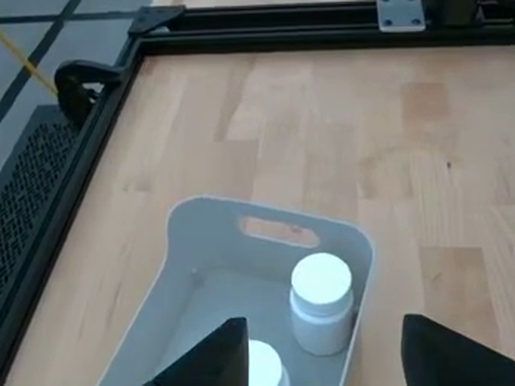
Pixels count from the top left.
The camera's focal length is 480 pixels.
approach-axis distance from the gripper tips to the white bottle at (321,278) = 16.2 centimetres
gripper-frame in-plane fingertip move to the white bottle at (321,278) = right: 1.5 centimetres / down: 5.8 centimetres
